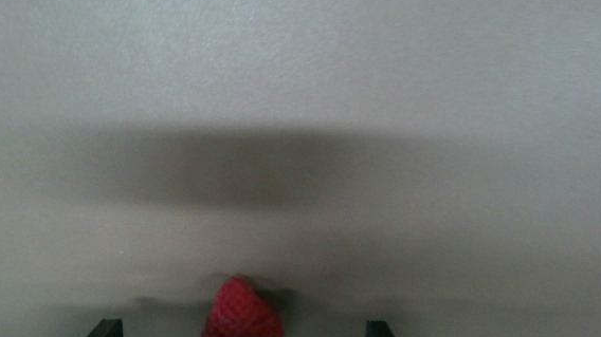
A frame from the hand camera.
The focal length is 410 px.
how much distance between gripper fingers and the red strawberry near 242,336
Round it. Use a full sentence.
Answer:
The red strawberry near 242,336 sits 0.02 m from the gripper's fingertips.
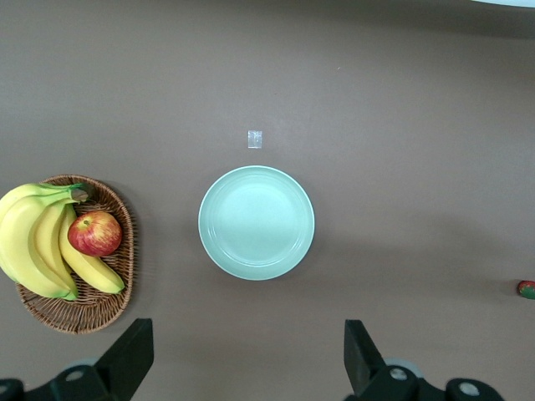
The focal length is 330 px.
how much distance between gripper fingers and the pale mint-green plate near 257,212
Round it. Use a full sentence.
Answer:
The pale mint-green plate near 257,212 sits 0.41 m from the gripper's fingertips.
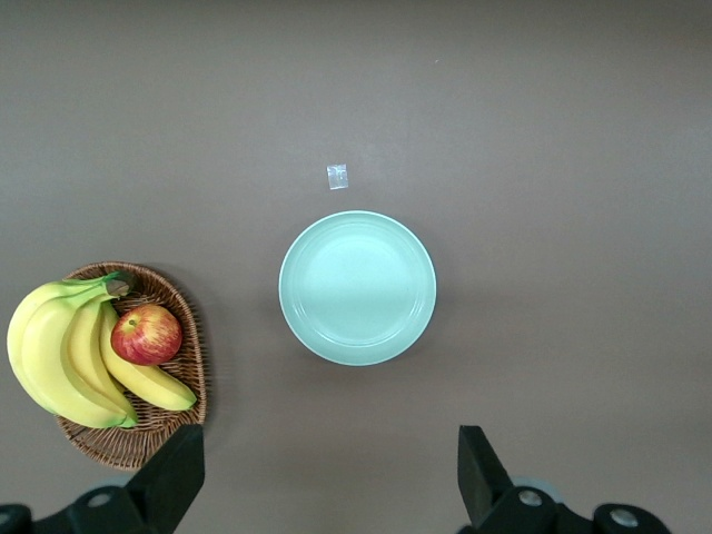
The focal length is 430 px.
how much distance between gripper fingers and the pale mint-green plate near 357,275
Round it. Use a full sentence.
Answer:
The pale mint-green plate near 357,275 sits 0.40 m from the gripper's fingertips.
